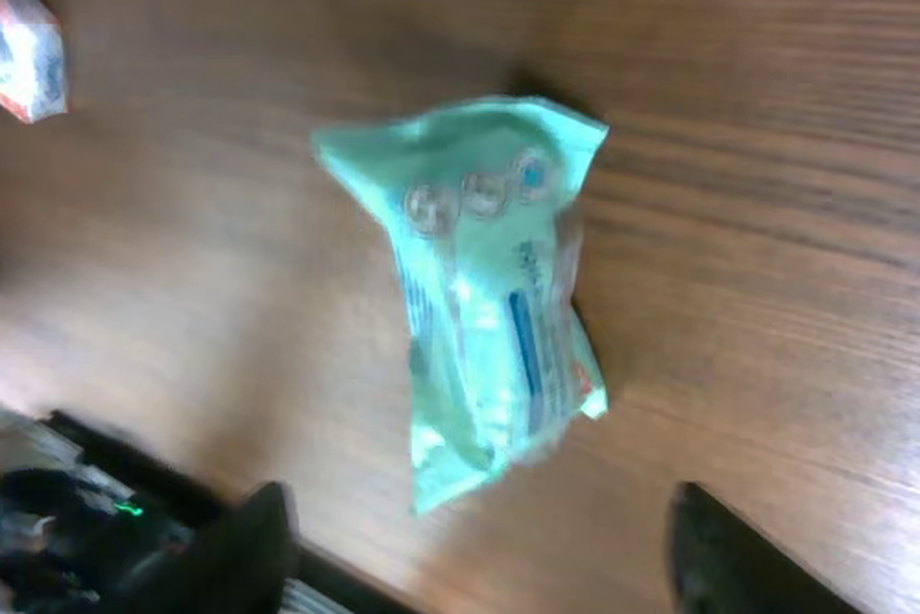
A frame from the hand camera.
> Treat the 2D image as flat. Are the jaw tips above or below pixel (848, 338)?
below
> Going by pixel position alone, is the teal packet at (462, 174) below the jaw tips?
no
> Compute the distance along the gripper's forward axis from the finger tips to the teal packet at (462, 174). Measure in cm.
8.7
